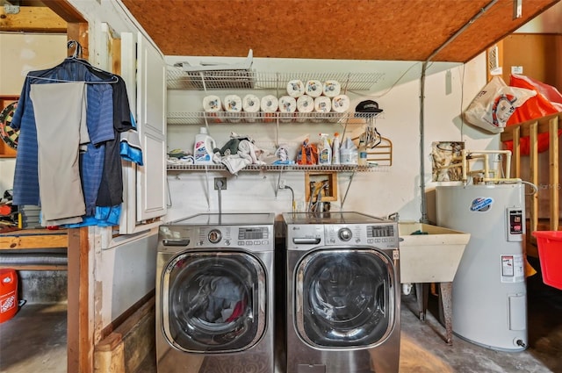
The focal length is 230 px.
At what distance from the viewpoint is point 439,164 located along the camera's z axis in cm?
237

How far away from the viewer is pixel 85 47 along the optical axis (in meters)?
1.32

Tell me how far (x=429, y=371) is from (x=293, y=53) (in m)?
2.75

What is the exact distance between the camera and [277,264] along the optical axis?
2.03m

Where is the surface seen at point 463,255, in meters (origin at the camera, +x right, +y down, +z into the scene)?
(1.44, 0.55, 1.80)

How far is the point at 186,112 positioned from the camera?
7.13 ft

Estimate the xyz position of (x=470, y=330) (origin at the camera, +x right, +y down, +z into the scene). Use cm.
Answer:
(145, 110, 174)

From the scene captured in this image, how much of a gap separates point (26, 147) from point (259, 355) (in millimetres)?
1726

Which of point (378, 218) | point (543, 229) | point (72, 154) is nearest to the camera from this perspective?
point (72, 154)

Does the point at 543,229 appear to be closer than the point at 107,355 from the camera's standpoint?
No

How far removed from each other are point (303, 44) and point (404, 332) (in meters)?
2.63

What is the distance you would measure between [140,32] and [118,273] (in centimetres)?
168

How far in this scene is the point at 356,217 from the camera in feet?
5.79

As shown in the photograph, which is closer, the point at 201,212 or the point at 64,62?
the point at 64,62

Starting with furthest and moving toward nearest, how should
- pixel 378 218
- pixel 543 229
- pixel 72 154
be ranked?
pixel 543 229 > pixel 378 218 > pixel 72 154

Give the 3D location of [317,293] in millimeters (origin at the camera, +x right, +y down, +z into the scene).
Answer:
(228, 671, 1428)

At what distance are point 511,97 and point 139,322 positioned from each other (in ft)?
11.6

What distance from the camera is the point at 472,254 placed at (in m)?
1.75

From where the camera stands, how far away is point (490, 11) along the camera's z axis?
172 centimetres

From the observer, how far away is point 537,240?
1.47 m

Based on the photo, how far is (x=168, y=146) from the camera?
7.38 ft

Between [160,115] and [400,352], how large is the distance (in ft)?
8.47
